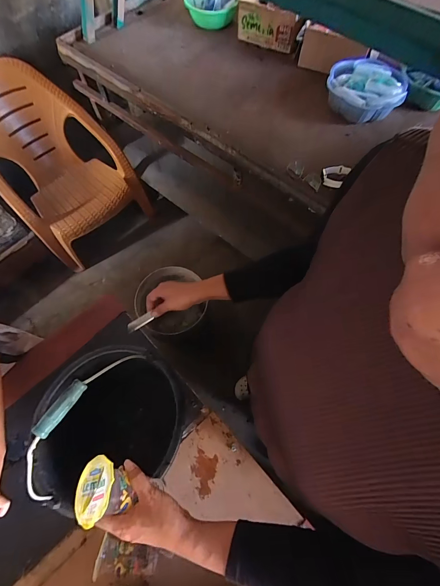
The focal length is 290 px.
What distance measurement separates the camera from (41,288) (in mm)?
1674

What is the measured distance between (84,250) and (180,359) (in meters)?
0.888

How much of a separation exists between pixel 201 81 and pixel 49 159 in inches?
34.32

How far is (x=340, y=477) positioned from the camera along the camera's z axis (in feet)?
0.934

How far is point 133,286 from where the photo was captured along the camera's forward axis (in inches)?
65.98

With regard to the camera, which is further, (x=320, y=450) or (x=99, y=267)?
(x=99, y=267)

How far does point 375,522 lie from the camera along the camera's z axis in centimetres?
24.7

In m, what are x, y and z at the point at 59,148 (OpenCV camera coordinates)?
(-0.822, -0.740, 1.478)

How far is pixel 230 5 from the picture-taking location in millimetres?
1193

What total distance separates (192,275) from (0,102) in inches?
45.33

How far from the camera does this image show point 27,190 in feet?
4.837

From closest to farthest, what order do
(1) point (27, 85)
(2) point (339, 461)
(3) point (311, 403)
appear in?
(2) point (339, 461)
(3) point (311, 403)
(1) point (27, 85)

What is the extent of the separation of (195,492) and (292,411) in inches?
18.41

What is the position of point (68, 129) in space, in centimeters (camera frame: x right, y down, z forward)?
(-76.0, -82.0, 144.9)

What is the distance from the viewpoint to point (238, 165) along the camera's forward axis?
96.9 cm

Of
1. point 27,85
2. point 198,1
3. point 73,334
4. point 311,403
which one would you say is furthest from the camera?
point 27,85

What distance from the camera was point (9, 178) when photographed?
1412 millimetres

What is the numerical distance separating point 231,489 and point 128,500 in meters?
0.350

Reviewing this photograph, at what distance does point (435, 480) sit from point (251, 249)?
1.263m

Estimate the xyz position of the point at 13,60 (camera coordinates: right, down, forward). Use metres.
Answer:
(-0.881, -0.989, 1.233)

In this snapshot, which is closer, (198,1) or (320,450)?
(320,450)

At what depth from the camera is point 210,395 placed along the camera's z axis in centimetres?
135.8

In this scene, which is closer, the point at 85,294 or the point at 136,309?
the point at 136,309
